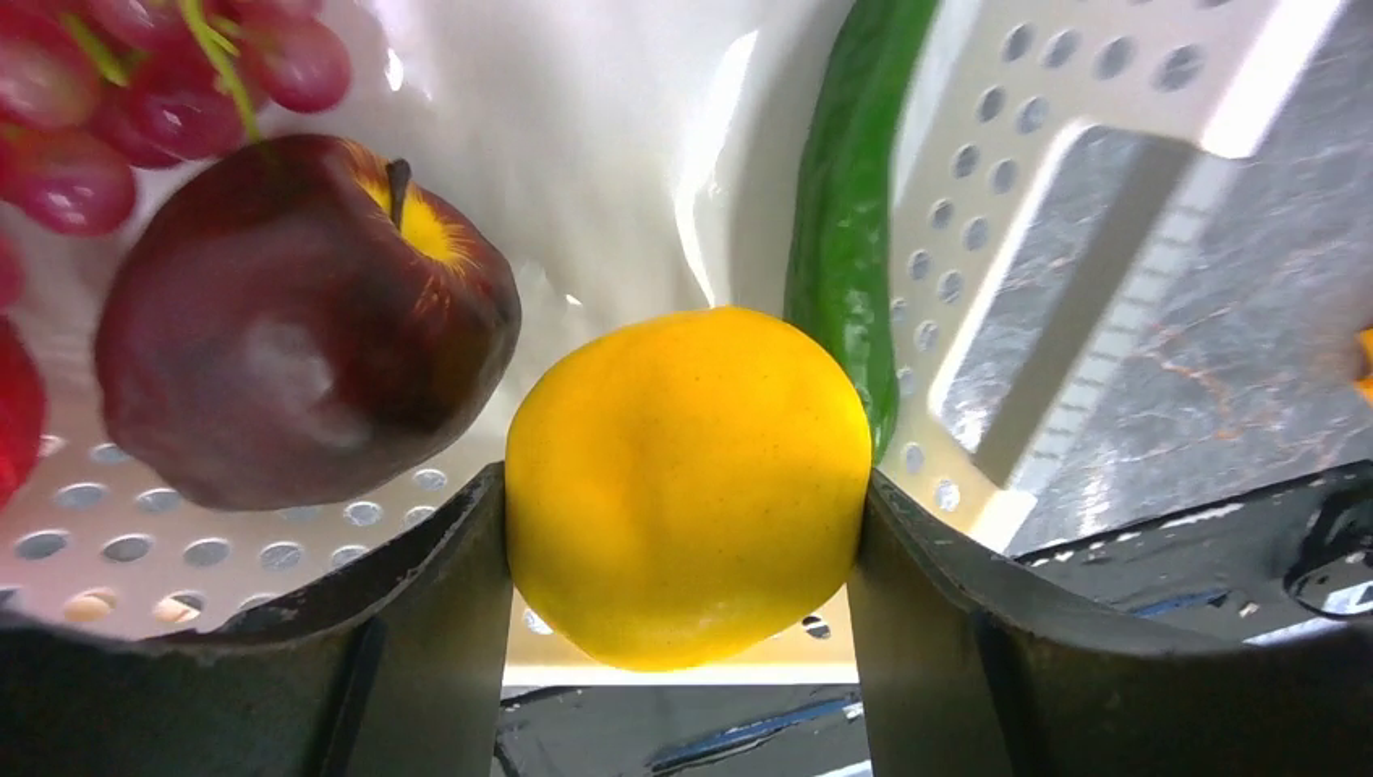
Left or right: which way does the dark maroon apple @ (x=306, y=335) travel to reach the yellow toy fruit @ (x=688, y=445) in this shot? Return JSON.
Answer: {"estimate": "right"}
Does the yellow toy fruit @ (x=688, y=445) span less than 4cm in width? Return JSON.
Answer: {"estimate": false}
